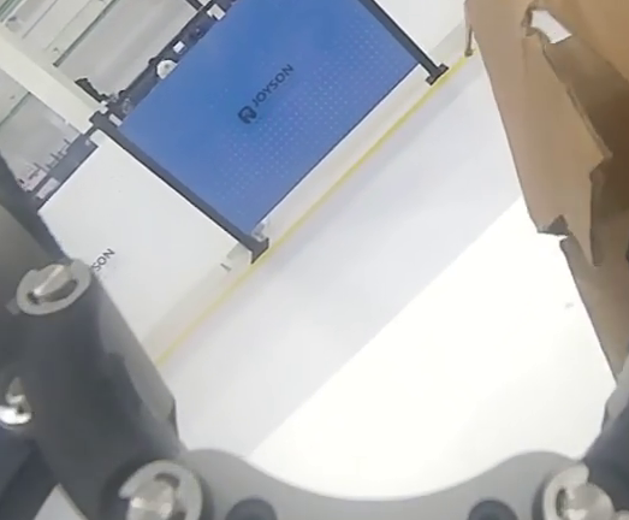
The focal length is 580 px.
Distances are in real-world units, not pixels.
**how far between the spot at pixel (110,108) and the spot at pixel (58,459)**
144.7 in.

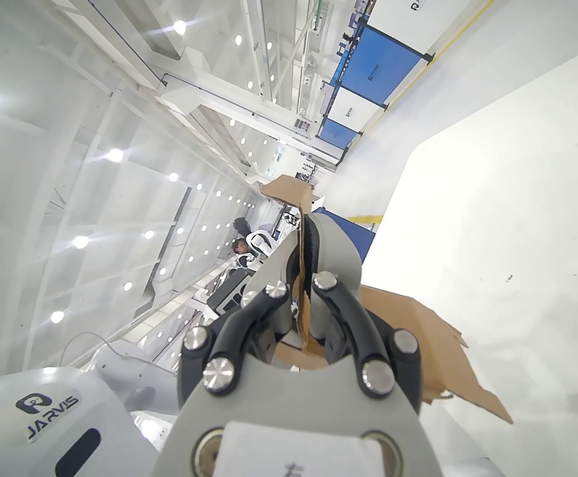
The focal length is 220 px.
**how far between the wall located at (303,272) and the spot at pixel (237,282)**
8.2 in.

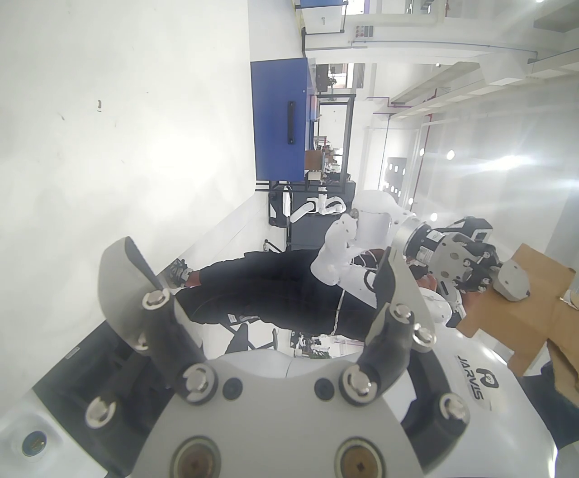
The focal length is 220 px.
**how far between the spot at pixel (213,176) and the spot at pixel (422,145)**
301.5 in.

